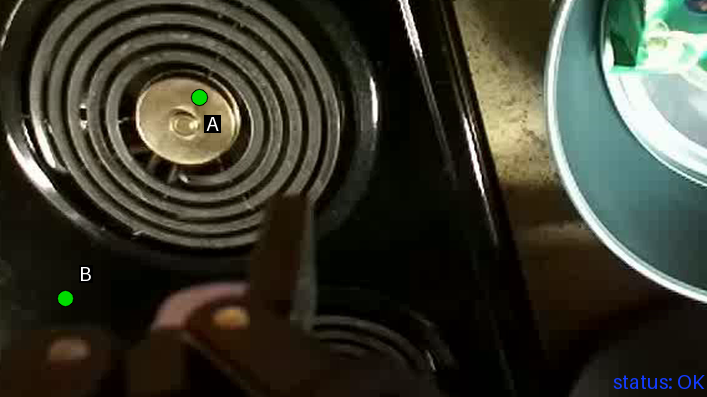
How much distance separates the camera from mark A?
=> ~54.2 centimetres.
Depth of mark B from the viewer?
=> ~63.5 centimetres.
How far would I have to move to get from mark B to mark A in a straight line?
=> ~18.9 centimetres.
